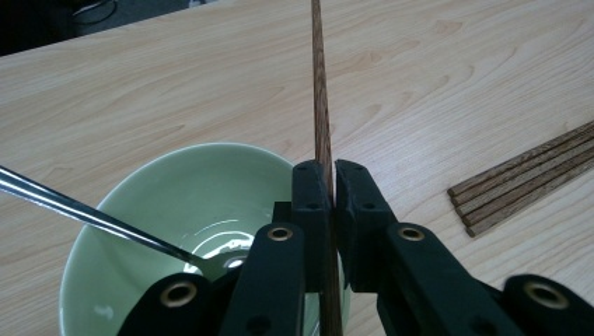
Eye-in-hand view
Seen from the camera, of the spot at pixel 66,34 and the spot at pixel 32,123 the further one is the spot at pixel 66,34.
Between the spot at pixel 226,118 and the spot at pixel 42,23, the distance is 122.3 centimetres.
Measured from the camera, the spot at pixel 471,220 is 21.2 centimetres away.
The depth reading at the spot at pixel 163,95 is 28.4 centimetres.
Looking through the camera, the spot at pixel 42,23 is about 105.0 centimetres away.
